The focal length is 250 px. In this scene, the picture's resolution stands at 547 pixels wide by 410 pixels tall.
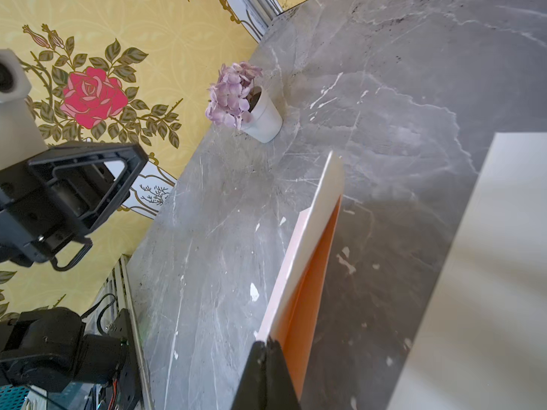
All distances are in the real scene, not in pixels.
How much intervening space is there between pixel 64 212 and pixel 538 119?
1.178 feet

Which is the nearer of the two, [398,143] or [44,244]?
[44,244]

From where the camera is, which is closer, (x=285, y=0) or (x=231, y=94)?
(x=231, y=94)

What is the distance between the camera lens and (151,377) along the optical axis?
1.120 feet

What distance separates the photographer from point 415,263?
196 mm

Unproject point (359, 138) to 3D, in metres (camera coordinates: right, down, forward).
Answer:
(0.095, -0.069, 0.290)

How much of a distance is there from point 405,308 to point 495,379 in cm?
5.5

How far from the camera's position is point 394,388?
6.66 inches

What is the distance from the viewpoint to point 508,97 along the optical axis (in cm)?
20.8

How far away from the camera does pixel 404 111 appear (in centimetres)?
26.6

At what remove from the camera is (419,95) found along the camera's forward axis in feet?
0.864

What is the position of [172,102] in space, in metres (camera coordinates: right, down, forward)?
(-0.259, -0.244, 0.637)

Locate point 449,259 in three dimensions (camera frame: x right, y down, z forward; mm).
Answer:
(122, 36, 183)

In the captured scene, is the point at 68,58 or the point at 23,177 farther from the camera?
the point at 68,58

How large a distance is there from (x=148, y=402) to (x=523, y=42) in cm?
53.0

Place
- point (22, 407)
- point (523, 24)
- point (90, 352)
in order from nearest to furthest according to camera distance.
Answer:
point (523, 24)
point (90, 352)
point (22, 407)

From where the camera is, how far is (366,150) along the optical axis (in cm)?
27.5

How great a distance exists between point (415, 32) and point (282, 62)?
26.7cm

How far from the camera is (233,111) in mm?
353

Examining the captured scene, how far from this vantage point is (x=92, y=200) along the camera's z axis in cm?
19.8

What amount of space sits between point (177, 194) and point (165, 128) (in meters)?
0.183

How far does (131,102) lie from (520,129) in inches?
26.40

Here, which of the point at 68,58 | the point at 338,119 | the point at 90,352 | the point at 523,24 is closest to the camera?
the point at 523,24
